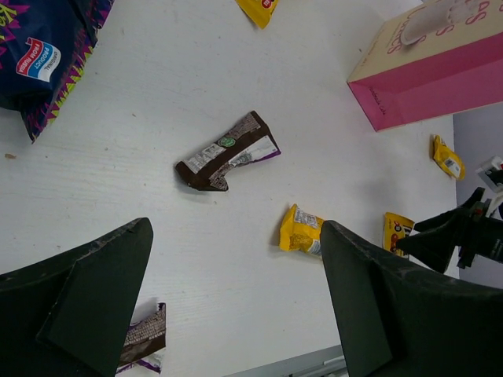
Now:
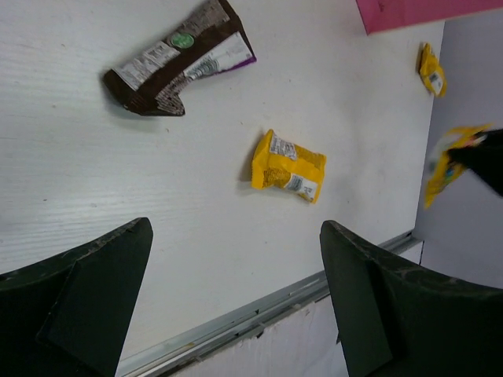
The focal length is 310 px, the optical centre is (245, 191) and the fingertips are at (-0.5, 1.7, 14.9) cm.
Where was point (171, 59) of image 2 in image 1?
[220, 153]
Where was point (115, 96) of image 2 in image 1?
[182, 178]
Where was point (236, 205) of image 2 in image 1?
[268, 265]
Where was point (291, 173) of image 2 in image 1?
[313, 239]
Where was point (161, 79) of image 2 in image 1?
[213, 166]
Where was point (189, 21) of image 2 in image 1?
[232, 130]
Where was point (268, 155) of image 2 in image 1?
[293, 224]
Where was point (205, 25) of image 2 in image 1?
[243, 132]
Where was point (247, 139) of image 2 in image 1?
[276, 211]
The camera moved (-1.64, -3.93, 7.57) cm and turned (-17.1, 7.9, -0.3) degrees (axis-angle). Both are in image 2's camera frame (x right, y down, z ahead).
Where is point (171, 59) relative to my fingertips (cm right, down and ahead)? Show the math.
In image 1: (220, 153)
Lens distortion: small
Corrected for the turn = (220, 153) rotated by (17.1, -7.9, 0.3) degrees = (172, 50)
Shift in y = 50 - 59 = -9 px, too small to triangulate
Depth by eye ~ 21.3 cm
Right of the camera = (x - centre x) * depth / focal length = (171 - 245) * 21.3 / 310 = -5.1 cm
Down from the camera = (y - centre y) * depth / focal length = (59 - 191) * 21.3 / 310 = -9.1 cm
From the fingertips = (right, down, depth) - fingertips = (-5.1, -9.1, 21.3) - (-0.5, 1.7, 14.9) = (-4.6, -10.8, 6.4) cm
Between the fingers? no
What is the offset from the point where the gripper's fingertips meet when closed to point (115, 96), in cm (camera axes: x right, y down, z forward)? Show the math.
In image 1: (182, 178)
Lens distortion: small
Corrected for the turn = (182, 178) rotated by (17.1, -7.9, 0.3) degrees = (130, 78)
Shift in y = 78 - 96 = -18 px
Pixels from centre = 78 - 191 = -113 px
Depth = (focal length * move down - pixels from centre * move ahead) / shift = (310 * (-3.93) - (-113) * 7.57) / (-18) = (-1218.3 - (-855.41)) / (-18) = -362.89 / (-18) = 20.2 cm
Right of the camera = (x - centre x) * depth / focal length = (115 - 245) * 20.2 / 310 = -8.5 cm
Down from the camera = (y - centre y) * depth / focal length = (96 - 191) * 20.2 / 310 = -6.2 cm
From the fingertips = (right, down, depth) - fingertips = (-8.5, -6.2, 20.2) - (-0.5, 1.7, 14.9) = (-8.0, -7.9, 5.3) cm
Between the fingers? no
